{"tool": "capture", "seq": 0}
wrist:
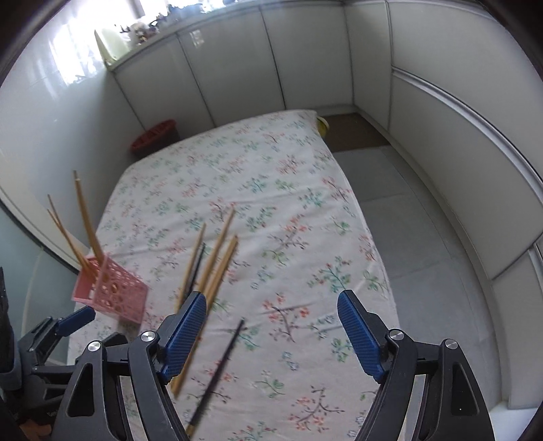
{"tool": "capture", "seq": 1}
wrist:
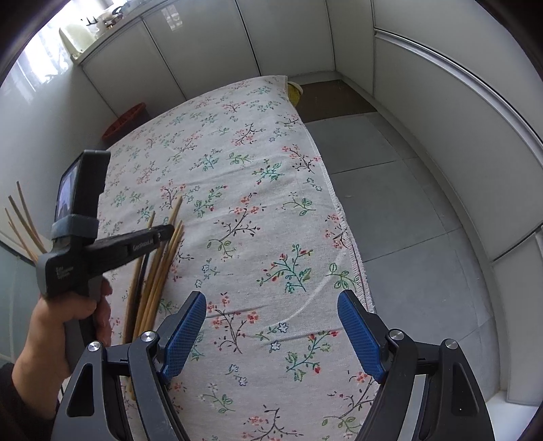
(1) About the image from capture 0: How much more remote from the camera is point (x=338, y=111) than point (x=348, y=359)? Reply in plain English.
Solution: 830 mm.
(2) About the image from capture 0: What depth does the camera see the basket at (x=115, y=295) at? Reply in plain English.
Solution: Depth: 219 mm.
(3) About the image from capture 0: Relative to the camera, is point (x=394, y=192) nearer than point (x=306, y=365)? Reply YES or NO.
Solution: NO
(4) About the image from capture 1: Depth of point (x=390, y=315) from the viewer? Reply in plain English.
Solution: Depth: 416 mm.
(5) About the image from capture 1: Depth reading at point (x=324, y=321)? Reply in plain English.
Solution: 163 mm or so.
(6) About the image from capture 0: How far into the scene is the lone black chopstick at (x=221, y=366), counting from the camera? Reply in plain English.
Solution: The camera is 204 mm from the lone black chopstick at (x=221, y=366).
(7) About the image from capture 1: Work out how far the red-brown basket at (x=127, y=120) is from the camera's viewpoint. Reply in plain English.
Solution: I'd say 603 mm.
